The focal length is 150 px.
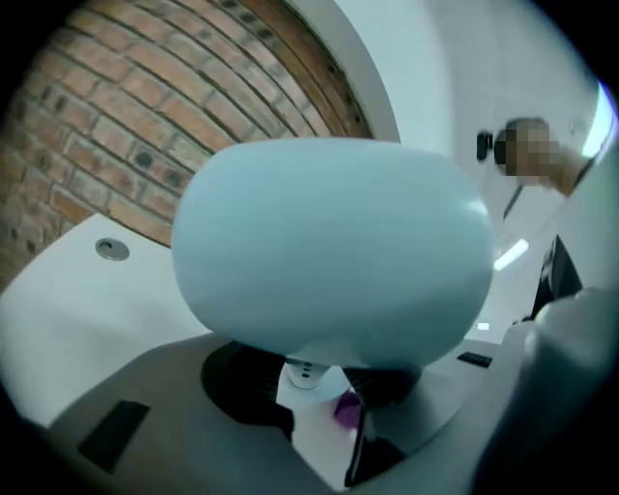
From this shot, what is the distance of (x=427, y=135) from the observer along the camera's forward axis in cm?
51.1

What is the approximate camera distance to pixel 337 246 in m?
0.041

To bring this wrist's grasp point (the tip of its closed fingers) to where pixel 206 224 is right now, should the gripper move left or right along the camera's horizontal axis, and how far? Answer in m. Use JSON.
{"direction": "left", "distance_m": 0.046}

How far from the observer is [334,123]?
1.276 feet

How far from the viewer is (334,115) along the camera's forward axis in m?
0.374

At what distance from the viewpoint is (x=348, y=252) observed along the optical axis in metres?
0.041

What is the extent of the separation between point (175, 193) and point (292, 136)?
1.056 ft

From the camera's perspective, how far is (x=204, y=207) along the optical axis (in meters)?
0.049

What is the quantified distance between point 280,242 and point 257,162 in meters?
0.032

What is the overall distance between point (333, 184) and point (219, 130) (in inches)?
14.37

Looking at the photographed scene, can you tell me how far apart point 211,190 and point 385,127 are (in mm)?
597

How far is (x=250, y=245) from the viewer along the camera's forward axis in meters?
0.046

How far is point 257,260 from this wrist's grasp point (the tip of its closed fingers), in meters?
0.084

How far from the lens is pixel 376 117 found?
37.2 centimetres

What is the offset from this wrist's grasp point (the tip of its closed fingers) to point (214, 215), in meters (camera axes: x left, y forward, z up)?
(0.043, -0.062, 0.065)

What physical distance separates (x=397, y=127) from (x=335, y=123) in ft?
0.686

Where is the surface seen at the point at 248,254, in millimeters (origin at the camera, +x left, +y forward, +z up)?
(20, 46, -3)

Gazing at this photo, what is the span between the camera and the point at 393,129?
372 millimetres

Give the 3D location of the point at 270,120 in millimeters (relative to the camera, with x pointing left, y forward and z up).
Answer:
(93, 290, 312)

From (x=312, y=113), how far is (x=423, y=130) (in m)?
0.560

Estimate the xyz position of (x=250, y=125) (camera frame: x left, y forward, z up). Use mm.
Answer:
(135, 271, 283)
